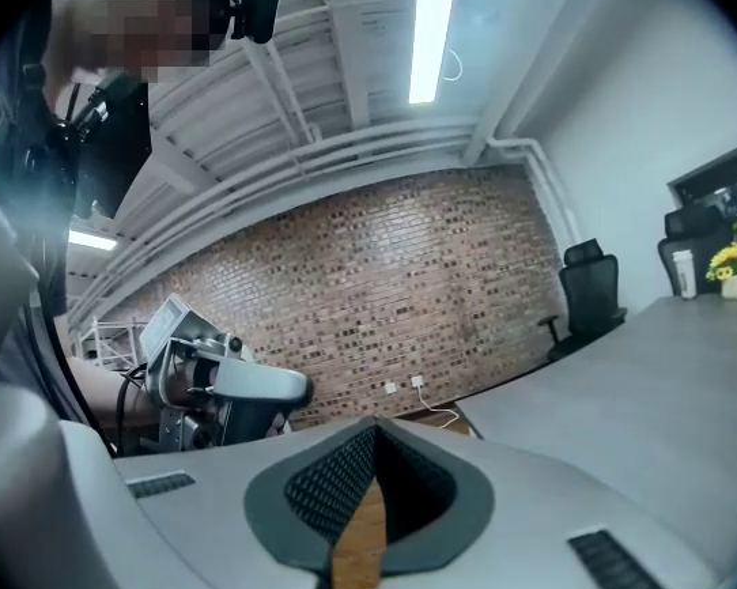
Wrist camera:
Please report the distance between the lens and point 492,165. [meters]
~1.88 m
Give me the depth of point 427,250. [meters]
~1.83 m
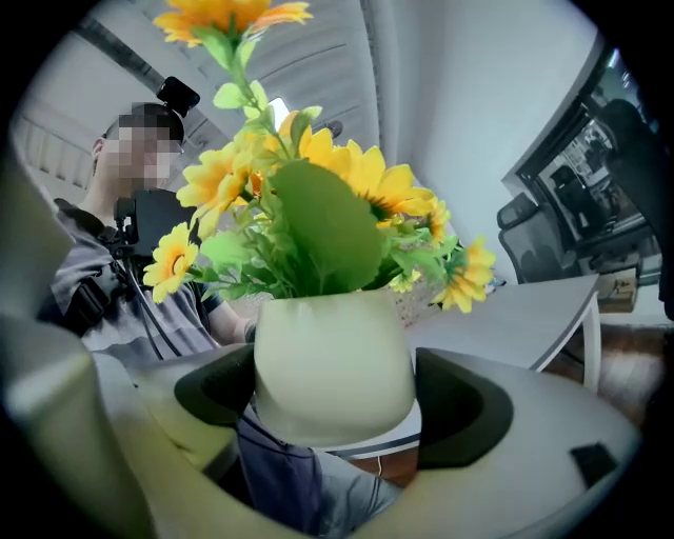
Please report the distance between the lens and point 437,134. [meters]
~1.26 m
Give me the depth of point 409,126. [meters]
~1.47 m
